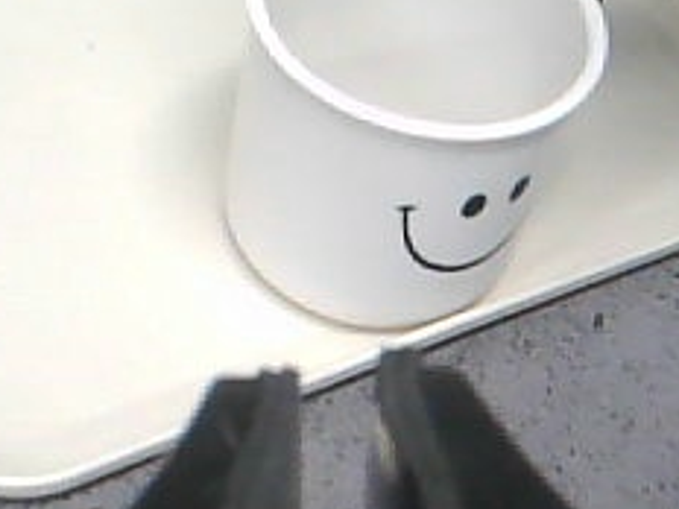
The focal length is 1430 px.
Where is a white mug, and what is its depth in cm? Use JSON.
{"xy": [428, 36], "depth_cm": 41.9}
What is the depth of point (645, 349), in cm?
41.7
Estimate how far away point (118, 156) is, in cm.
43.0
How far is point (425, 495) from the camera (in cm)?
9.7
